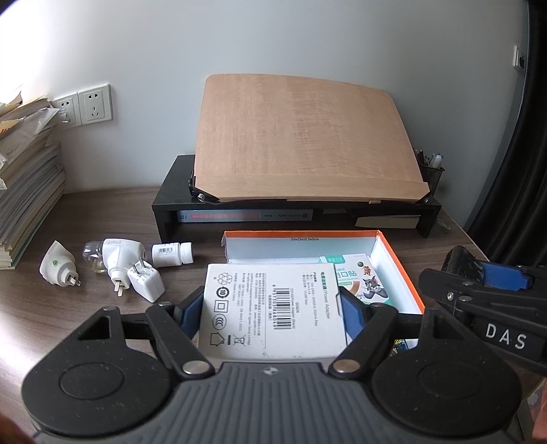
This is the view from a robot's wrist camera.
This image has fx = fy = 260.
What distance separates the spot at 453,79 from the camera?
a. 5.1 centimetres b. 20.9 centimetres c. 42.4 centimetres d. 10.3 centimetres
c
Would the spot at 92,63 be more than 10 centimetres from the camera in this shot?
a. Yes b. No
a
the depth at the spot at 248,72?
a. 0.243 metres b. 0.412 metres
b
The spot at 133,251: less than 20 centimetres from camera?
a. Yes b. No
b
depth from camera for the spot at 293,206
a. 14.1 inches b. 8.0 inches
a
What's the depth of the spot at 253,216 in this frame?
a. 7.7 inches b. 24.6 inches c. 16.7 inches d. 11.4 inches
c
